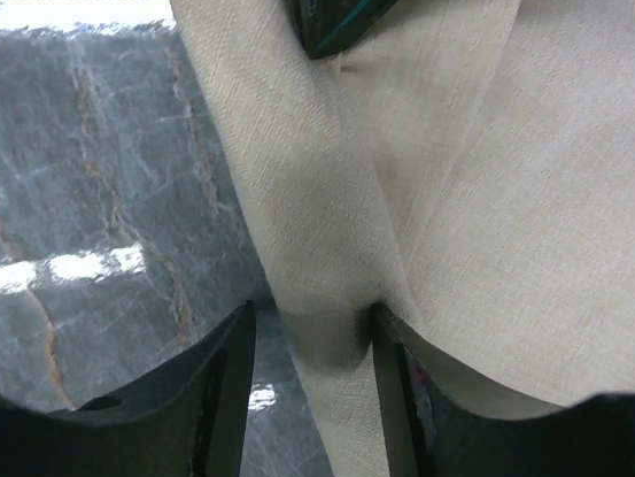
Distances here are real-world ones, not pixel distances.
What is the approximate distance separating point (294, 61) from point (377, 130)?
0.037 m

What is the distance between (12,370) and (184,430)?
0.102 m

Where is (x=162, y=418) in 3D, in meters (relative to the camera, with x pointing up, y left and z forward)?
(-0.026, 0.022, 0.063)

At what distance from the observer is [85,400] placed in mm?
147

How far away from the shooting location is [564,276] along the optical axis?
181 millimetres

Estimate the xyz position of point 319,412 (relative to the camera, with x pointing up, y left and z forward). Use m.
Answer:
(-0.062, -0.001, 0.157)

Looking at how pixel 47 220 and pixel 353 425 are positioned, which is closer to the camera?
pixel 47 220

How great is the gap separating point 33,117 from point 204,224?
0.181ft

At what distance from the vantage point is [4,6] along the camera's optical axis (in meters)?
0.118

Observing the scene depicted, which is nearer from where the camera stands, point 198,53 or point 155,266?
point 198,53

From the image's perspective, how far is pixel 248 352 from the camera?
134 millimetres

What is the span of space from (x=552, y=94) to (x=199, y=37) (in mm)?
123

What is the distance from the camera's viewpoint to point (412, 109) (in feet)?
0.474

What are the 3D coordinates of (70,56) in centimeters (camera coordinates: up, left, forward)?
(5.0, 6.8, 12.4)

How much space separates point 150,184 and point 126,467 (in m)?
0.099

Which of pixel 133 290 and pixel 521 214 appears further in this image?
pixel 521 214

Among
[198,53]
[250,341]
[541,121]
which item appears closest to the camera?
[198,53]

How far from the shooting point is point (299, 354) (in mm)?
150

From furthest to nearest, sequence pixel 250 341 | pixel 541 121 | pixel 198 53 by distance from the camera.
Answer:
pixel 541 121
pixel 250 341
pixel 198 53

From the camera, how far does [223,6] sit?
114 mm

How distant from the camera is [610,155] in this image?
0.173m

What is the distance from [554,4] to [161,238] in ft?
0.496

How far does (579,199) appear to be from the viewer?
174 mm
